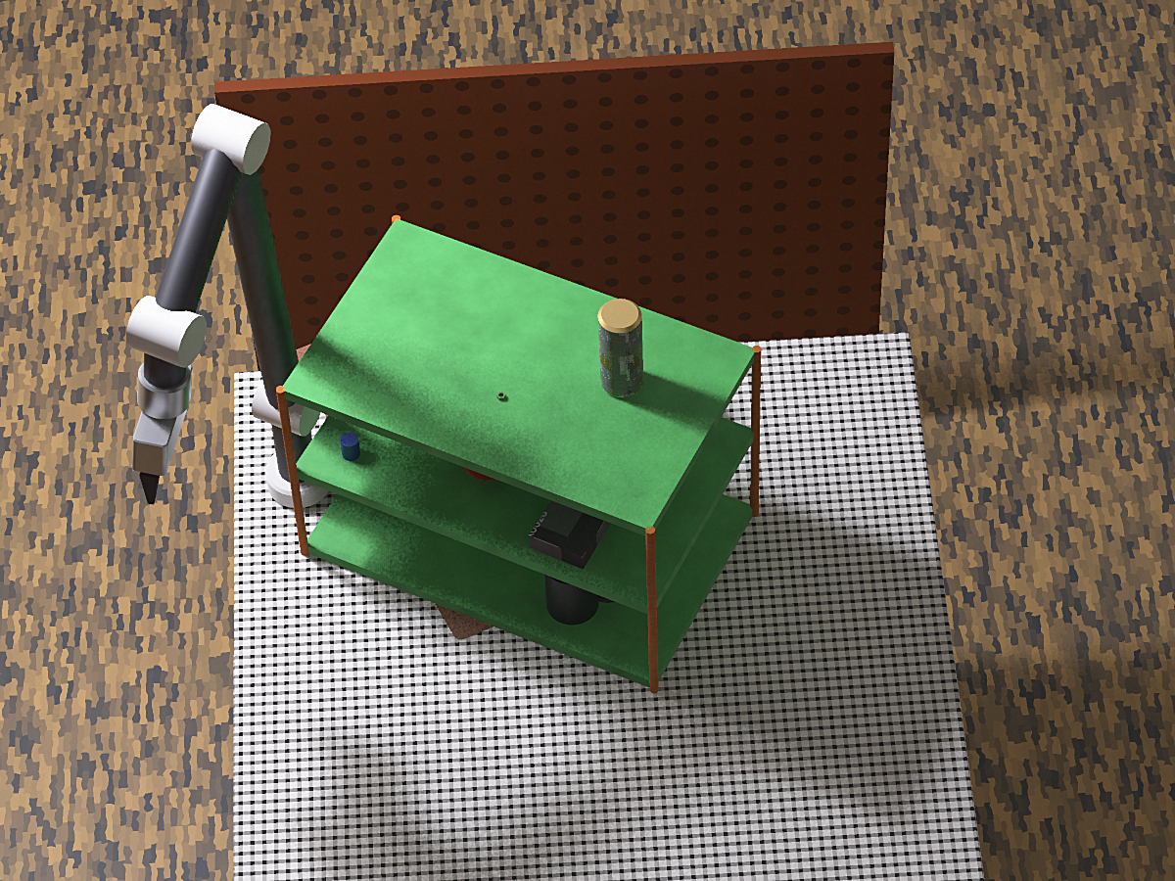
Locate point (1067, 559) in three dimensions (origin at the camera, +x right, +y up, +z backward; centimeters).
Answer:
(72.7, -18.0, -570.1)

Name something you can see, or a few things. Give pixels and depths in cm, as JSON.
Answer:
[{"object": "can", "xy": [621, 347], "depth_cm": 454.0}, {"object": "cap", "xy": [350, 446], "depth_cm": 475.7}]

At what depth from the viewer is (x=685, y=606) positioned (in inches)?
190.22

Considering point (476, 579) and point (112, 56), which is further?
point (112, 56)

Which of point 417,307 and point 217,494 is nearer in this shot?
point 417,307

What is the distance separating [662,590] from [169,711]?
119.3 centimetres

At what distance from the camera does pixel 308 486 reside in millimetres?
4942

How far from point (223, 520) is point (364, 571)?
94.3 centimetres

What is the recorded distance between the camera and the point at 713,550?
4.883 m

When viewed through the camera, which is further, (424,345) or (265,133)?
(424,345)

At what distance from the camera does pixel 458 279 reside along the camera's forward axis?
4.743 metres

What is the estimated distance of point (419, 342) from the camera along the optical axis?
4684 millimetres

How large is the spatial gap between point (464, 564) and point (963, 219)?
1.543 m

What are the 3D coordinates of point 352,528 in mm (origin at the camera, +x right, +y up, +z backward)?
(-306, -115, -4921)

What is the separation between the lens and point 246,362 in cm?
597.5

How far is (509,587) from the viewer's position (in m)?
4.857

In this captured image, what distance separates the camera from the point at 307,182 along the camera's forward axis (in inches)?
210.28

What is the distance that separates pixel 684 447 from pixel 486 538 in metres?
0.299
